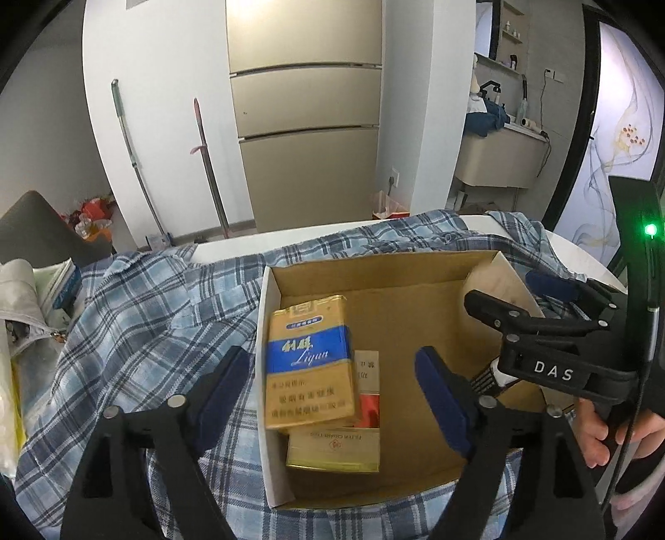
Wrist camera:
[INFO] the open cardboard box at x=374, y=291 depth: 24.5 cm
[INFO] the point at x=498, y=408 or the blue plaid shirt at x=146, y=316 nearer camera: The point at x=498, y=408
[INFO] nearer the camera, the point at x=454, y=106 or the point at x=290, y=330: The point at x=290, y=330
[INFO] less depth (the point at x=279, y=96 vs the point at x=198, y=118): The point at x=279, y=96
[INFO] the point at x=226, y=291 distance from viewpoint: 24.4 cm
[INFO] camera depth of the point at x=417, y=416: 16.5 cm
